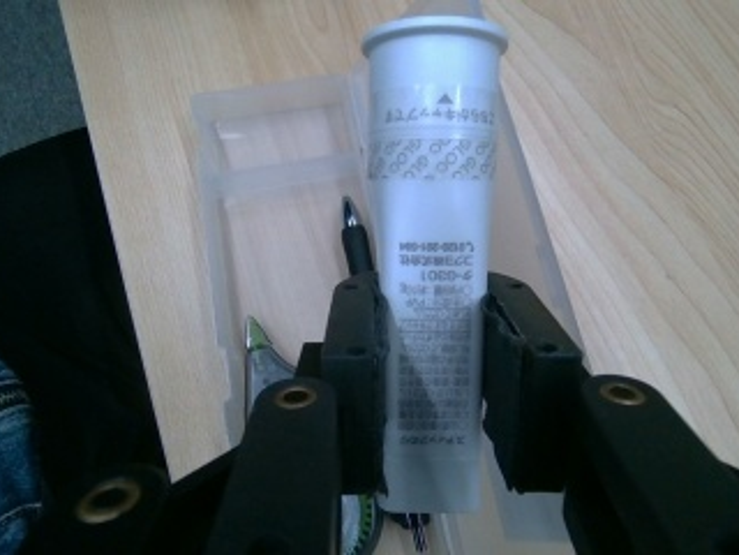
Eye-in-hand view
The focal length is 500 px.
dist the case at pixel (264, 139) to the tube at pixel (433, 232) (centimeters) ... 17.9
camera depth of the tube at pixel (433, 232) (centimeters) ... 8.7
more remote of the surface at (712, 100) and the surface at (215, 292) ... surface at (712, 100)
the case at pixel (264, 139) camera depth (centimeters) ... 24.4
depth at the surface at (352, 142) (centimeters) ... 24.4
